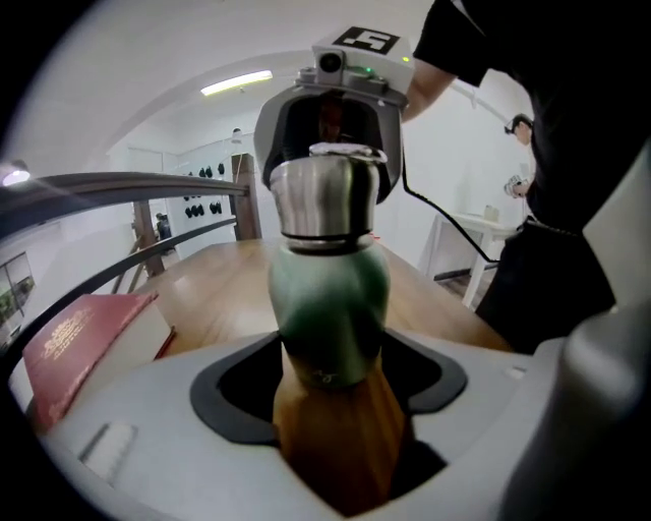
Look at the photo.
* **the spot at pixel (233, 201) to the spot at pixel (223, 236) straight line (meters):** 2.35
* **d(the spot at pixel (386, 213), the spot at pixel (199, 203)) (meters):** 3.51
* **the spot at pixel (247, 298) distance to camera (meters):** 0.20
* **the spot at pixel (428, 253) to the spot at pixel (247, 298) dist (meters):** 1.65
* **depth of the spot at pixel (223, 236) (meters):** 2.70
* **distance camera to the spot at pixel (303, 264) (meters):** 0.07
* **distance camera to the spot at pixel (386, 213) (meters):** 1.62
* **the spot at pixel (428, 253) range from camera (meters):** 1.38
